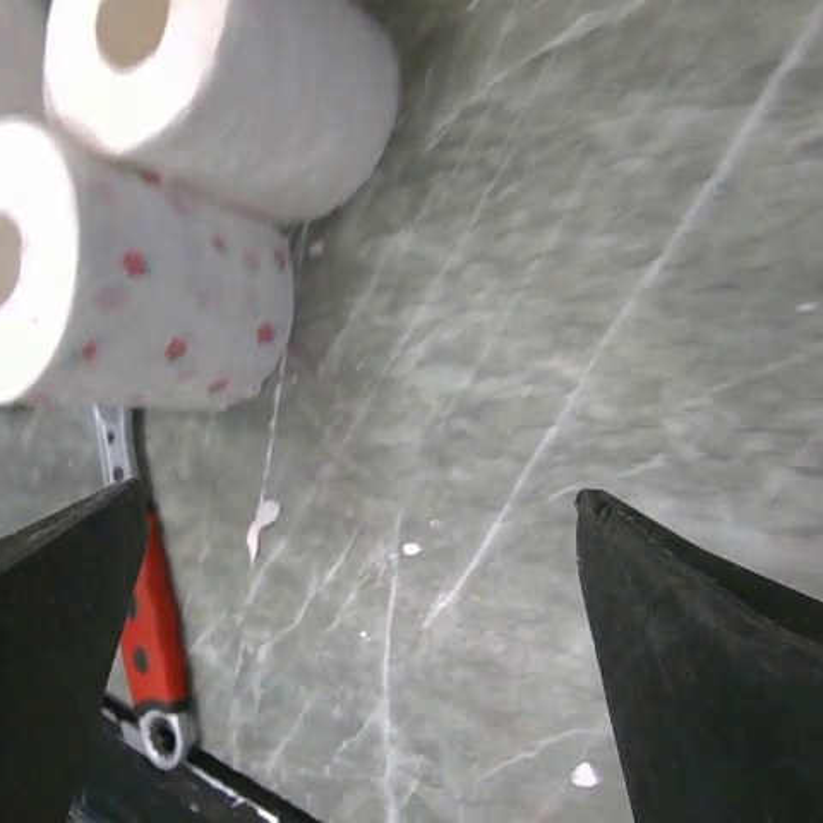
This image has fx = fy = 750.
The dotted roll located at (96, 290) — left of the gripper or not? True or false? true
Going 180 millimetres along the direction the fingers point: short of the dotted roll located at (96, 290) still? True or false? false
